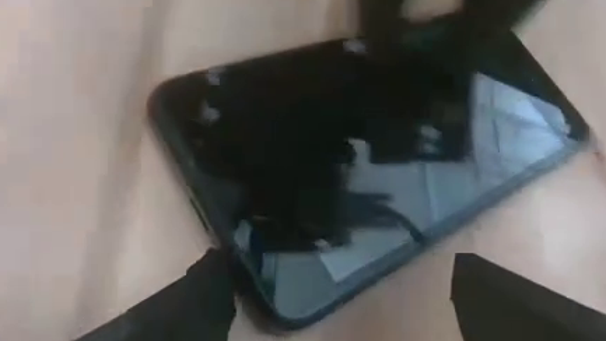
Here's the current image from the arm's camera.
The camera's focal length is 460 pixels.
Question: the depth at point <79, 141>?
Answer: 0.105 m

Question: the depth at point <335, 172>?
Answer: 0.122 m

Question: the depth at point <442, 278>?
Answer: 0.124 m

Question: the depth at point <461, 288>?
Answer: 0.102 m

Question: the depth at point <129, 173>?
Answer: 0.106 m

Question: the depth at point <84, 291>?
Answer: 0.085 m

